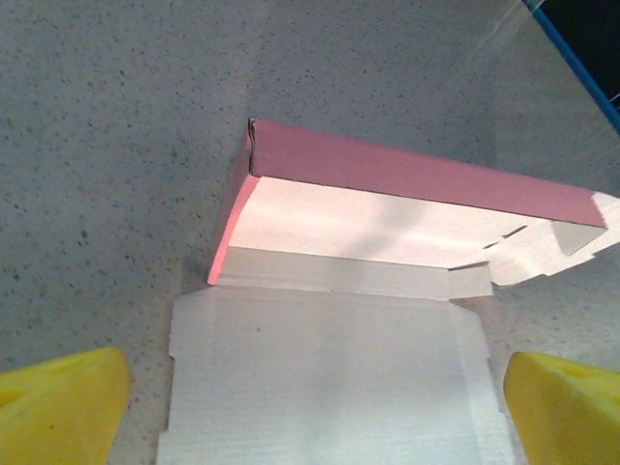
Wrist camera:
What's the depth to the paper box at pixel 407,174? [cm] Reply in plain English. Somewhere near 16.6 cm.
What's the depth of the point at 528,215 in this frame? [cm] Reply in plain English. 18.4 cm, roughly.
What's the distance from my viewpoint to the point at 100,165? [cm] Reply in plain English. That's 25.7 cm.
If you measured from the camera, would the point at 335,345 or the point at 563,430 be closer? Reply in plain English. The nearer one is the point at 563,430.
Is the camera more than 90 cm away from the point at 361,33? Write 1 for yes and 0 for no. 0
